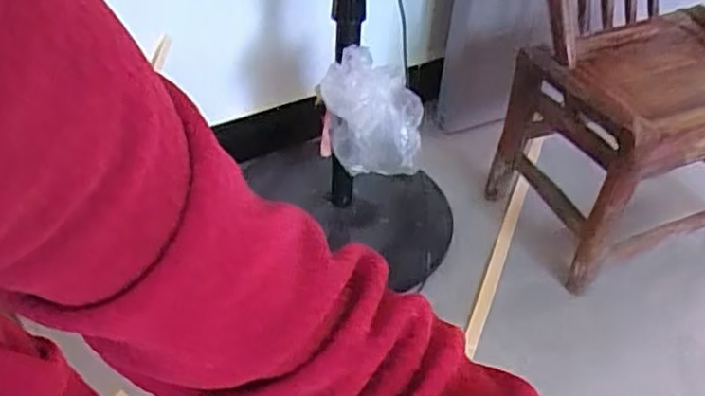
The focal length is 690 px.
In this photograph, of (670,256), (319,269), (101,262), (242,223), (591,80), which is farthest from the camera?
(670,256)

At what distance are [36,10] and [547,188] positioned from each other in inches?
42.88

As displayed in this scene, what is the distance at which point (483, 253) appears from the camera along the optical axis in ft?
3.789

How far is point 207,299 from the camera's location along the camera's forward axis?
0.235 m

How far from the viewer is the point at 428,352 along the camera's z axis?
28.4 centimetres

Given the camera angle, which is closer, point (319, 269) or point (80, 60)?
point (80, 60)

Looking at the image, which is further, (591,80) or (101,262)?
(591,80)

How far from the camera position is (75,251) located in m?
0.216

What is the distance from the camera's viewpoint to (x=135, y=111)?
0.212m

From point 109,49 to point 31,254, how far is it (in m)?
0.066

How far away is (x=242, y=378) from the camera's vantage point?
0.262 m

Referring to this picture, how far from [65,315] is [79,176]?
5.4 cm

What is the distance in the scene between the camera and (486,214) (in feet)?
3.909

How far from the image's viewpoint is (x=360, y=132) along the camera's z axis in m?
0.935

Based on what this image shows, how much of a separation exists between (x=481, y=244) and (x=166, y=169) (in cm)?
98.1

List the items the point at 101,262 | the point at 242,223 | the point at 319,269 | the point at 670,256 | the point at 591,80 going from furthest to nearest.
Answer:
the point at 670,256 → the point at 591,80 → the point at 319,269 → the point at 242,223 → the point at 101,262

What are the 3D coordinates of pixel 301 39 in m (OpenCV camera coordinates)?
(-0.082, -0.258, 1.139)

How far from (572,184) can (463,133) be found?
1.066ft

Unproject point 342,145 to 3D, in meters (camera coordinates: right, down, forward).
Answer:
(-0.014, -0.076, 1.014)

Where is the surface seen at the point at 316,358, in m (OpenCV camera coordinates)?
(-0.014, 0.063, 0.270)

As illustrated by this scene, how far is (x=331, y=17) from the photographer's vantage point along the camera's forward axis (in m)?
0.990

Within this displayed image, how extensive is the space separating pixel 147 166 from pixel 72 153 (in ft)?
0.080

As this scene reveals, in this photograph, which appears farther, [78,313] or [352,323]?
[352,323]
